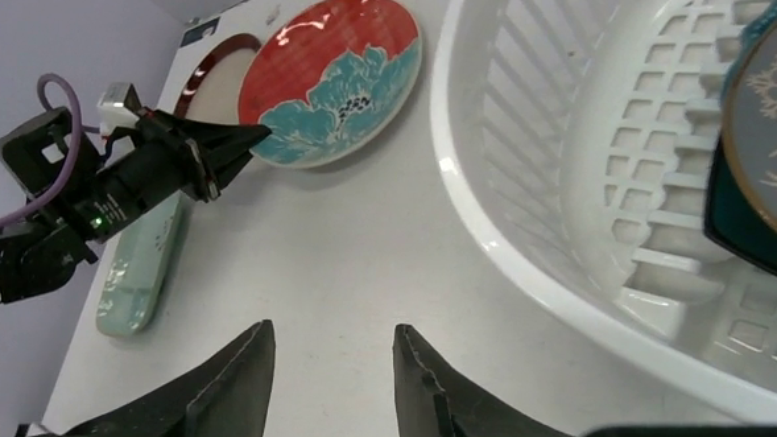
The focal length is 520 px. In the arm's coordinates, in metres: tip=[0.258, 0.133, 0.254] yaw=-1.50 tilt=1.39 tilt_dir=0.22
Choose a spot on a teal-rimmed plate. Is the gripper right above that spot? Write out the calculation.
Teal-rimmed plate: pixel (744, 174)
Spot straight below the gripper: (583, 433)
Gap right in the image ≈ 0.113 m
Gap up in the image ≈ 0.081 m
Image right, in the arm's axes = (cos(yaw), sin(yaw)) = (cos(-1.50), sin(-1.50)) = (0.071, -0.997)
Image up, in the arm's axes = (-sin(yaw), cos(yaw)) = (0.997, 0.071)
Move = gap right · image right + gap up · image up = 0.113 · (0.071, -0.997) + 0.081 · (0.997, 0.071) = (0.089, -0.107) m
Goal = tip + move = (0.258, 0.133) + (0.089, -0.107) = (0.347, 0.026) m
Length of the move = √(0.089² + (-0.107)²) = 0.139 m
Lined up (within 0.02 m)? 0.139 ≥ 0.02, so no
